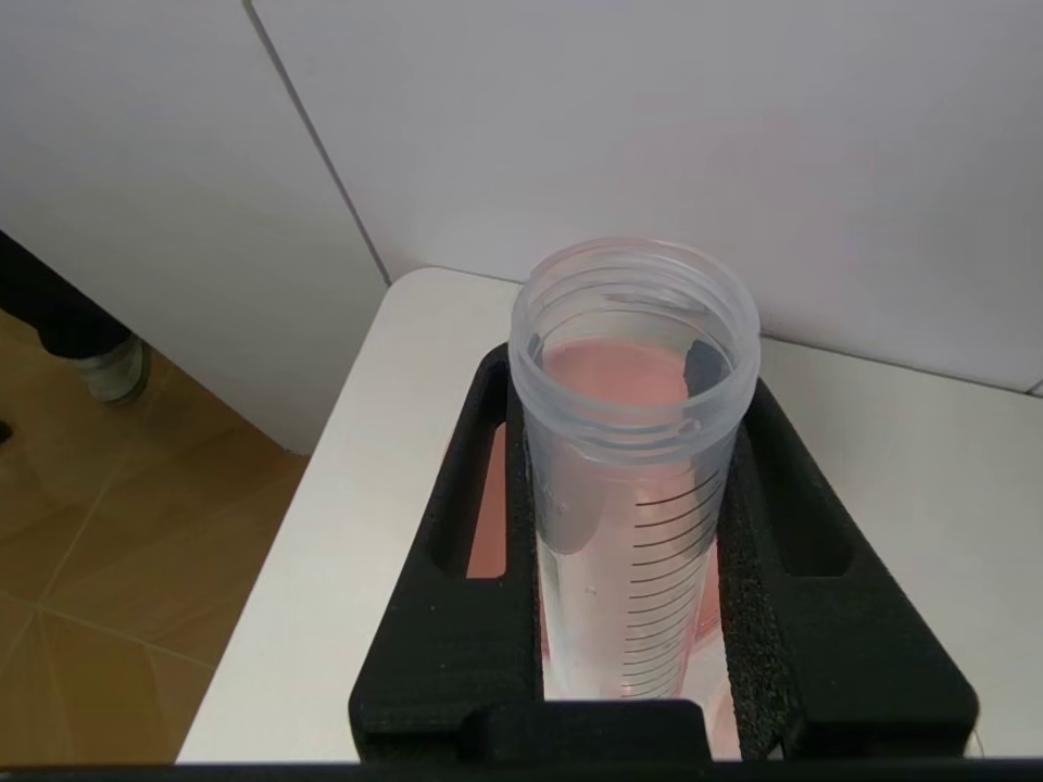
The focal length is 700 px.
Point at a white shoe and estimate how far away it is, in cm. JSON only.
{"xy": [113, 370], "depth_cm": 126.2}
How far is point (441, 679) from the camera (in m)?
0.067
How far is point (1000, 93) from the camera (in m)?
0.238
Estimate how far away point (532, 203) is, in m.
0.362
